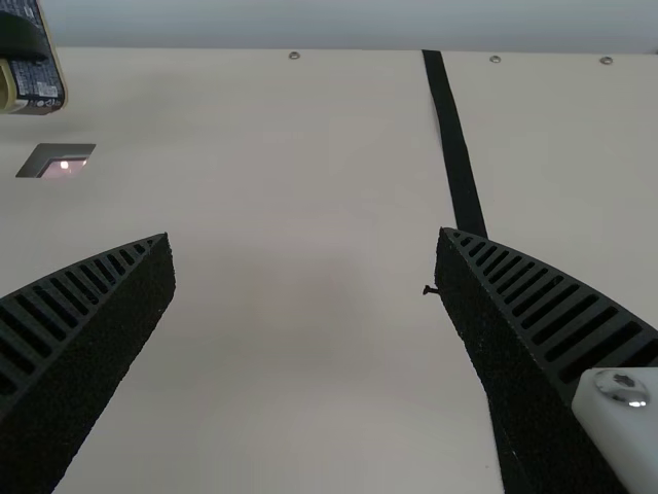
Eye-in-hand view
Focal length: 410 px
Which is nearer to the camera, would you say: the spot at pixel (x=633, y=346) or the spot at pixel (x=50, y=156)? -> The spot at pixel (x=633, y=346)
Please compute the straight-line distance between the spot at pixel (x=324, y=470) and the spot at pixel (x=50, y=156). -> About 0.395 m
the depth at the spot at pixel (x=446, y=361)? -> About 0.274 m
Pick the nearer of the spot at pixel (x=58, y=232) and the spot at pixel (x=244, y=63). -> The spot at pixel (x=58, y=232)
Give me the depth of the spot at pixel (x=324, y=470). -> About 0.235 m
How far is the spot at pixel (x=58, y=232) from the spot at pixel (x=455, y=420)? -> About 0.350 m
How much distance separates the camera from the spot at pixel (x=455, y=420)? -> About 0.252 m
